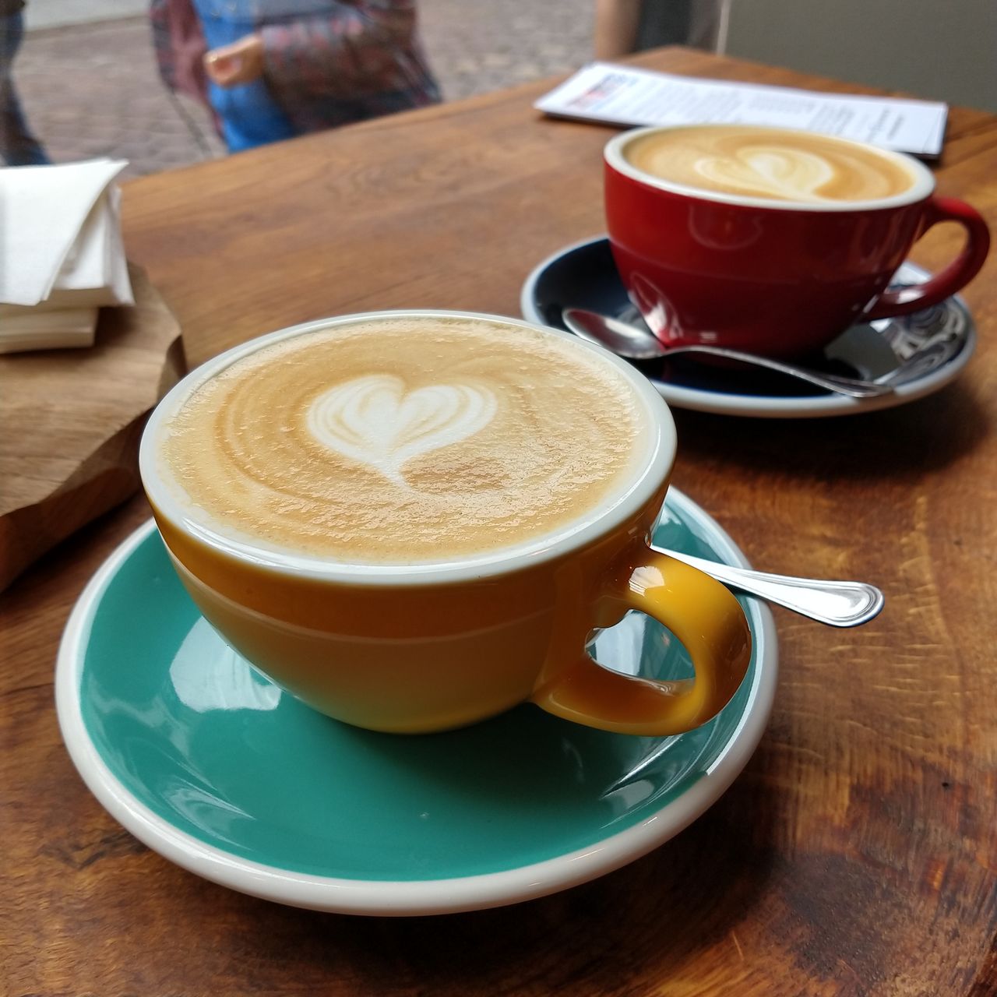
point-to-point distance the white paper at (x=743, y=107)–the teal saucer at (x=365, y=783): 47.7 cm.
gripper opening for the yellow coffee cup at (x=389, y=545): 9.4 cm.
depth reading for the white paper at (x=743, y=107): 70.5 cm.
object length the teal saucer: 14.8 cm.
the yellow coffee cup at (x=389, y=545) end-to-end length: 13.8 cm.
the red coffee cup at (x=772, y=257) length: 11.3 cm.
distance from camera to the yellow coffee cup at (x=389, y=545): 31.1 cm.
